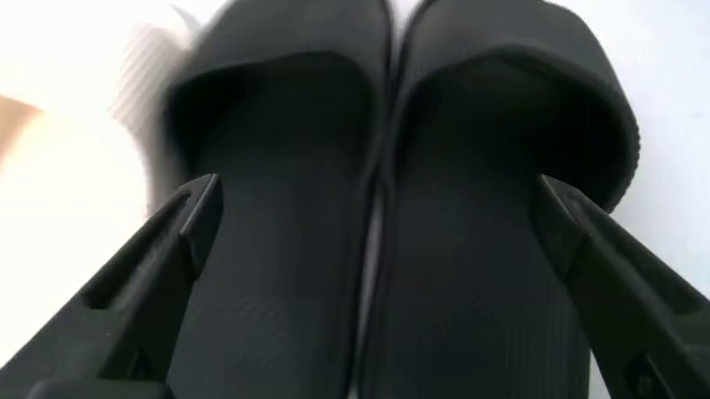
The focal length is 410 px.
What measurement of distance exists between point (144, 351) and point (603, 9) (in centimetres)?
32.5

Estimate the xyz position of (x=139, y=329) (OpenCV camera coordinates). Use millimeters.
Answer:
(-40, 24, 74)

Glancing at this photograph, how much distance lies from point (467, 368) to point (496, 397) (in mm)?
15

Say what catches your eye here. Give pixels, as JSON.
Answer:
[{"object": "black slippers", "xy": [478, 222]}]

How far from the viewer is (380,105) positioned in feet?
0.57

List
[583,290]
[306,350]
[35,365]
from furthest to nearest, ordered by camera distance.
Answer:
[306,350] → [583,290] → [35,365]

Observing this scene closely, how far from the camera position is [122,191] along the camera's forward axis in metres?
0.18

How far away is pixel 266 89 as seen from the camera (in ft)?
0.62

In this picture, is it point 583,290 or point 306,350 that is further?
point 306,350

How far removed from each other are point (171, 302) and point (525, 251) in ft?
0.44

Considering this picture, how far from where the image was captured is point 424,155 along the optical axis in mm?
184

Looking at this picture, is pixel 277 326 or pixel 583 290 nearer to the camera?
pixel 583 290

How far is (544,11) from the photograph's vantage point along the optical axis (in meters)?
0.18

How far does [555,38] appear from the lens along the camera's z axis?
0.16 metres

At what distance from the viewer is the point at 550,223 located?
0.356 feet

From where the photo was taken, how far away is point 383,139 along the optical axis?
0.18 meters

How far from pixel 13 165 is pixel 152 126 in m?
0.07

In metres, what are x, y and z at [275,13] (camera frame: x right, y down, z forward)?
(-0.038, -0.089, 0.196)
